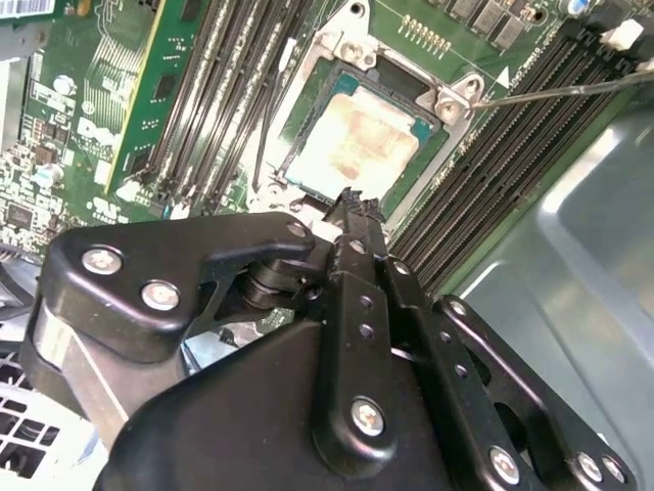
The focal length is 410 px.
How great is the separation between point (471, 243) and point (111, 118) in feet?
0.590

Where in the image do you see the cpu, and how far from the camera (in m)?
(358,139), 0.172 m

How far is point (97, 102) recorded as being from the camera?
0.565ft

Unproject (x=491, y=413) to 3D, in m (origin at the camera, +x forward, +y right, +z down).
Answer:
(0.076, 0.031, 0.032)

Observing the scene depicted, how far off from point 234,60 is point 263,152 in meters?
0.039

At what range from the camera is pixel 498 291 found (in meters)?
0.199

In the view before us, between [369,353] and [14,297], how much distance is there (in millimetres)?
231

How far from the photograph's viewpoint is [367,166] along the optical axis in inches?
7.03

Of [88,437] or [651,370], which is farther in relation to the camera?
[88,437]

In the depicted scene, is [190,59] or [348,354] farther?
[190,59]

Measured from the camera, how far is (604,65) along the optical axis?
0.520 feet

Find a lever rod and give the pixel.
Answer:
(572, 90)

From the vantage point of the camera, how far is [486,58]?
161 millimetres

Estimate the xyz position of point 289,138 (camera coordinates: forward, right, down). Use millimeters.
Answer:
(178, -15, -46)

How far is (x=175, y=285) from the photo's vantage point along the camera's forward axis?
0.237 feet

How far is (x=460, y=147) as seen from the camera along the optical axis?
7.14 inches

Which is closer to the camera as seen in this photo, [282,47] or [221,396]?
[221,396]

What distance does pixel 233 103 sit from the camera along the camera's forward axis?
0.557 feet

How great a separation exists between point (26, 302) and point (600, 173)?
296mm
